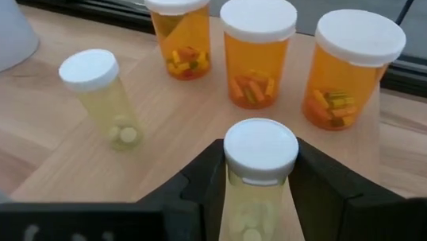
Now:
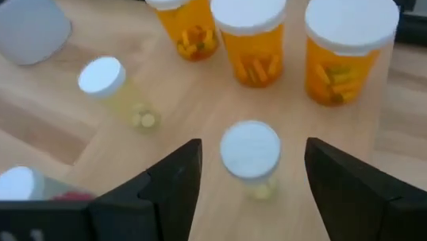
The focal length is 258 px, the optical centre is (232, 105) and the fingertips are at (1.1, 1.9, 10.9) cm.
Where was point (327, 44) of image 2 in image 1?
[341, 52]
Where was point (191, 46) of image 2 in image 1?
[183, 64]
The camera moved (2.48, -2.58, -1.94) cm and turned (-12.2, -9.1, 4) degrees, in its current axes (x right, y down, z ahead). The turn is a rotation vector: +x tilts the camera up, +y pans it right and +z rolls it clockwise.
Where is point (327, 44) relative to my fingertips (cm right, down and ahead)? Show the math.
In image 1: (341, 52)
Lens distortion: small
With the camera's turn undone = (341, 52) rotated by (12.2, 9.1, -4) degrees = (398, -27)
Parallax in x = 398 − 327 = 71 px
Pixels from centre = 398 − 232 = 166 px
Depth = (focal length × move right − pixels from centre × move ahead) ÷ parallax = (258 × 2.48 − 166 × (-1.94)) ÷ 71 = (639.84 − (-322.04)) ÷ 71 = 961.88 ÷ 71 = 13.5 cm
Right of the camera = (x − centre x) × depth ÷ focal length = (327 − 232) × 13.5 ÷ 258 = 5.0 cm
Down from the camera = (y − centre y) × depth ÷ focal length = (44 − 105) × 13.5 ÷ 258 = -3.2 cm
Offset = (right, down, depth) − fingertips = (5.0, -3.2, 13.5) − (1.1, 1.9, 10.9) = (3.9, -5.1, 2.6) cm
If I closed now, would that point be between the fingertips? no
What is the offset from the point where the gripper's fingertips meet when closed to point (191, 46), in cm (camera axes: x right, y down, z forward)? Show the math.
In image 1: (183, 64)
Lens distortion: small
With the camera's turn undone = (183, 64) rotated by (12.2, 9.1, -4) degrees = (218, 8)
Parallax in y = 8 − 46 = -38 px
Pixels from centre = 8 − 105 = -97 px
Depth = (focal length × move down − pixels from centre × move ahead) ÷ parallax = (258 × (-2.58) − (-97) × (-1.94)) ÷ (-38) = (-665.64 − 188.18) ÷ (-38) = -853.82 ÷ (-38) = 22.5 cm
Right of the camera = (x − centre x) × depth ÷ focal length = (191 − 232) × 22.5 ÷ 258 = -3.6 cm
Down from the camera = (y − centre y) × depth ÷ focal length = (46 − 105) × 22.5 ÷ 258 = -5.1 cm
Offset = (right, down, depth) − fingertips = (-3.6, -5.1, 22.5) − (1.1, 1.9, 10.9) = (-4.7, -7.0, 11.6) cm
If I closed now, would that point be between the fingertips? no
